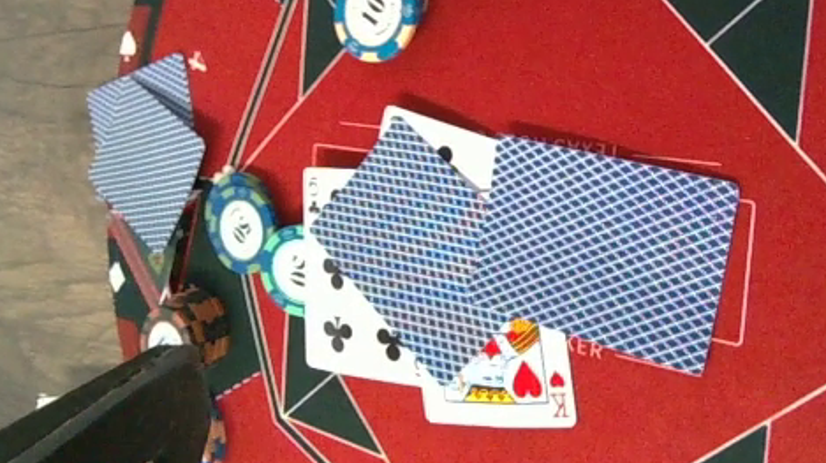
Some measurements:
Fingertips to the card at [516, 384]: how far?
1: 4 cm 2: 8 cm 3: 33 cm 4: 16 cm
4
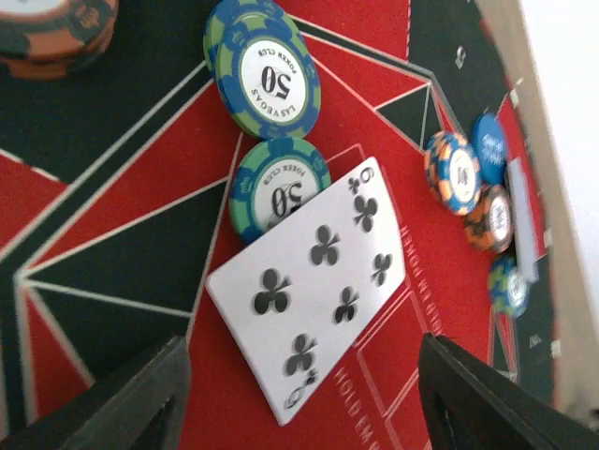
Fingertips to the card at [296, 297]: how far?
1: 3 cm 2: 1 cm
1
